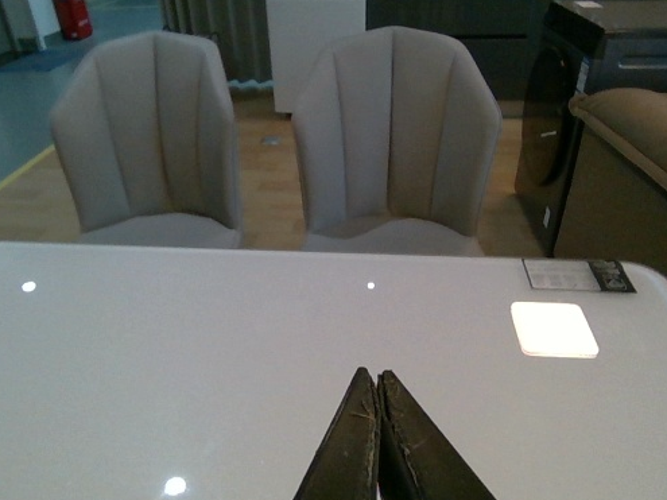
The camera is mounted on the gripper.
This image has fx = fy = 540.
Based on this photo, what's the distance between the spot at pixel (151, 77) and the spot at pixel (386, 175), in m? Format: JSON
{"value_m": 0.6}
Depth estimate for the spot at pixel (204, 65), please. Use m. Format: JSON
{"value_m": 1.2}
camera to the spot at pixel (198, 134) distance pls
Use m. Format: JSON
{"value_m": 1.2}
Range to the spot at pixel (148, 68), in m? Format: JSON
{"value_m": 1.2}
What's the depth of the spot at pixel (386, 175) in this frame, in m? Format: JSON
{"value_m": 1.3}
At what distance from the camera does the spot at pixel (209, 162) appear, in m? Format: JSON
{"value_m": 1.3}
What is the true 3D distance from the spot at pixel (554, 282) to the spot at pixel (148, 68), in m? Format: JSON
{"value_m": 1.0}
